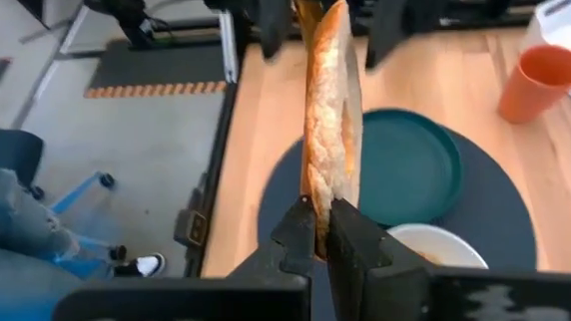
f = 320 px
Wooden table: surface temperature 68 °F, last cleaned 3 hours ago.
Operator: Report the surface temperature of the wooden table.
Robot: The wooden table's surface temperature is 68 °F.
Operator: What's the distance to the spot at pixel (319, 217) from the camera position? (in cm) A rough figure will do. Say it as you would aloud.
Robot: Nine centimetres.
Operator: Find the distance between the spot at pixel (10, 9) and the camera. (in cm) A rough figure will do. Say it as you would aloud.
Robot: Two hundred fifty-four centimetres.
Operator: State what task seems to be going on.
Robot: Moving a bread-like item over the table
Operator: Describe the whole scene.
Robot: A black gripper holds a long, light brown item that looks like bread above a wooden table. On the table are a dark round mat with a green plate and a white bowl, with an orange cup off to the right. To the left, past the table's edge, is a grey floor with part of a seated person and a chair in view.
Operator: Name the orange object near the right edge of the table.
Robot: It is an orange cup.
